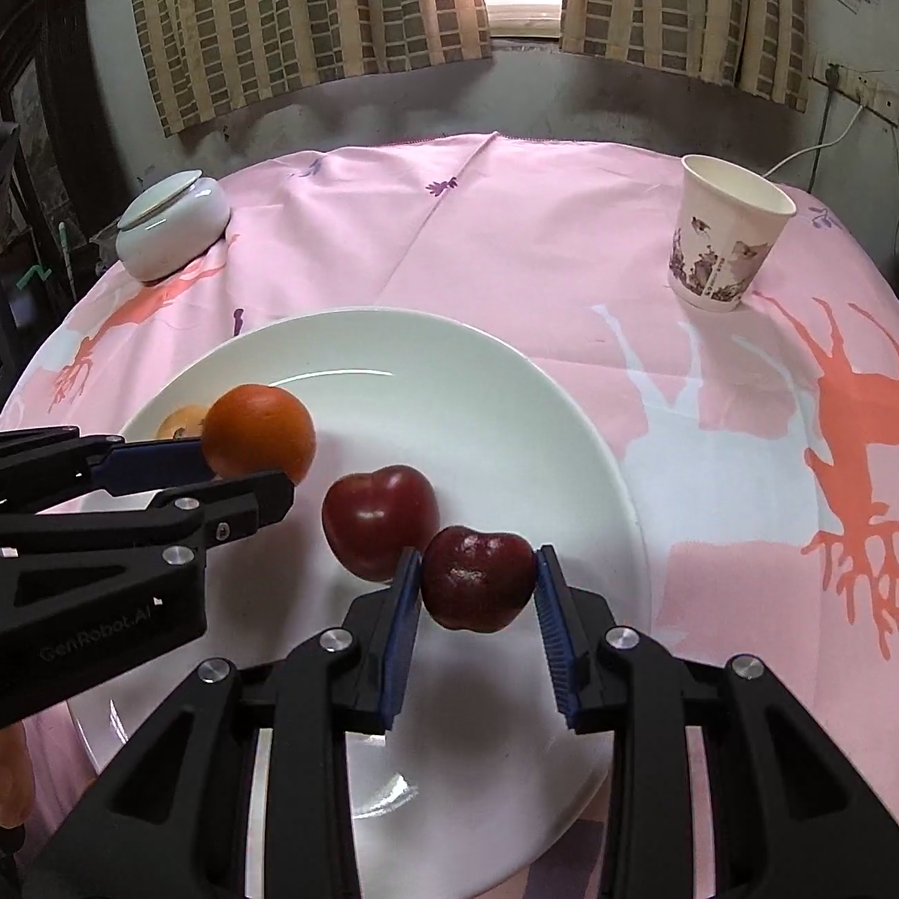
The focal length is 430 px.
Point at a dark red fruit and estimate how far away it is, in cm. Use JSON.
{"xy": [476, 579], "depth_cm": 10.6}
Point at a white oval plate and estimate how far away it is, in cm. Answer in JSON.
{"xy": [480, 775], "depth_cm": 10.7}
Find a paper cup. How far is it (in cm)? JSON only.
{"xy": [734, 214], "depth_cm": 16.5}
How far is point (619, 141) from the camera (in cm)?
70.1
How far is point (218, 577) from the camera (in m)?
0.153
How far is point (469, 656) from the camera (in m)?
0.133
